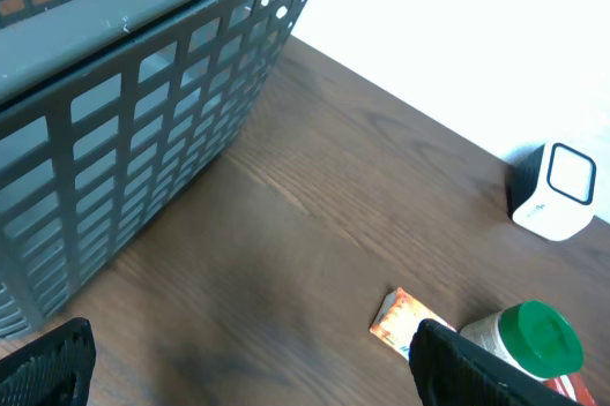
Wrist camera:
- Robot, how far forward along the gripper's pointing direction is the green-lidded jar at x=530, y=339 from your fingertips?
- The green-lidded jar at x=530, y=339: 17.2 centimetres.
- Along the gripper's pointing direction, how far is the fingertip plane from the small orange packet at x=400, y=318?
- Estimated 20.7 centimetres.
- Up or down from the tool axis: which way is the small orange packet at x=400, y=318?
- You'd move down.
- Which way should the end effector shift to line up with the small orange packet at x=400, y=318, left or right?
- Right.
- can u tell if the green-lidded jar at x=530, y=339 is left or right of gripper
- Right, I think.
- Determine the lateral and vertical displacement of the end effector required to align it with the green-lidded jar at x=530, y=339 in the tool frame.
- It's 24.7 centimetres to the right and 17.7 centimetres down in the gripper's frame.
